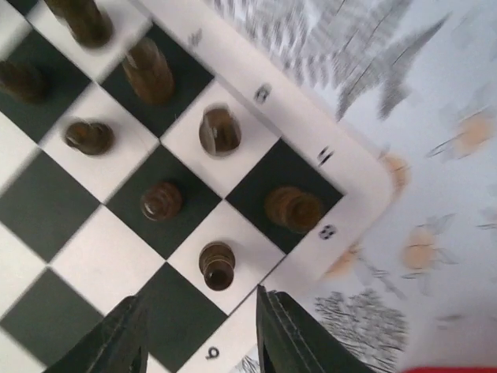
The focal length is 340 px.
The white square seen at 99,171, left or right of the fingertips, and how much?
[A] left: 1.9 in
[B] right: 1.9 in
[A]

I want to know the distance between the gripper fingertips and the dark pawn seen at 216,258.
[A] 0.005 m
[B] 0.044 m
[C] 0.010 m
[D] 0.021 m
[B]

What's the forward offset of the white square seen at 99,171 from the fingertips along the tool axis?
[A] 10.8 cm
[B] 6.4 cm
[B]

